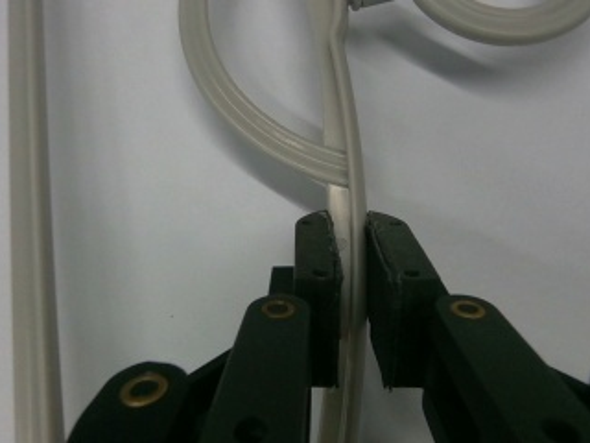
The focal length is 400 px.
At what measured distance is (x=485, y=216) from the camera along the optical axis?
11.6 centimetres

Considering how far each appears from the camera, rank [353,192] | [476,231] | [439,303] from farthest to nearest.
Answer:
1. [476,231]
2. [353,192]
3. [439,303]

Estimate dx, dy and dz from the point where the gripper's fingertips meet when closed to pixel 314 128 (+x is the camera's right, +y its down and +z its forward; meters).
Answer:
(-0.008, -0.034, 0.008)

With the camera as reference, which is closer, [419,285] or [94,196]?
[419,285]

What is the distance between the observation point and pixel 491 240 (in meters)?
0.11

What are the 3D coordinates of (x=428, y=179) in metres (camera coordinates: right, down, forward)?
(0.041, -0.013, 0.121)

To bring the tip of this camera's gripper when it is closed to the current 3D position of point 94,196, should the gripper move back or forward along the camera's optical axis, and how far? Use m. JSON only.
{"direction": "forward", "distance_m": 0.022}

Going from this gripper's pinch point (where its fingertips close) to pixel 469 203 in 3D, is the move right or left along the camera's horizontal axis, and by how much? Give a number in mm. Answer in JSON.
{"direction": "right", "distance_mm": 38}

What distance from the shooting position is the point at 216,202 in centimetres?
12.1

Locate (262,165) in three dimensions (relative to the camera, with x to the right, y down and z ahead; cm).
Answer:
(-0.9, -1.6, 11.3)

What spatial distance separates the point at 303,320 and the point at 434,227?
0.220 ft

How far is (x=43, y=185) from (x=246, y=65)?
7.4 cm

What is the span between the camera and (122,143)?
0.14 metres

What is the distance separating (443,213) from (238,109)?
0.07 meters

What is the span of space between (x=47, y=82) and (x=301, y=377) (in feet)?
0.47

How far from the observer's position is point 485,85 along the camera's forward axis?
0.13 metres

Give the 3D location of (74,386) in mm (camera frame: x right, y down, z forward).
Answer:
(-59, 44, 109)

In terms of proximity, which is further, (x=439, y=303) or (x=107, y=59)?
(x=107, y=59)

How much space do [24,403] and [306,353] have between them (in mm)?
73

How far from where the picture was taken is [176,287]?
123 millimetres

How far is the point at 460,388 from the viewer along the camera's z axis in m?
0.06

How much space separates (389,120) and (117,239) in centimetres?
9.5

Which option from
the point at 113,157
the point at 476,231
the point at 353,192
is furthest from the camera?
the point at 113,157

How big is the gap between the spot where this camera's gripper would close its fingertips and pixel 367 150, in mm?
34

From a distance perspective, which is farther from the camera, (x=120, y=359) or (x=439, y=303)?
(x=120, y=359)

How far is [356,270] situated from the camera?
3.56 inches

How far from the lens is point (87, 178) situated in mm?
136
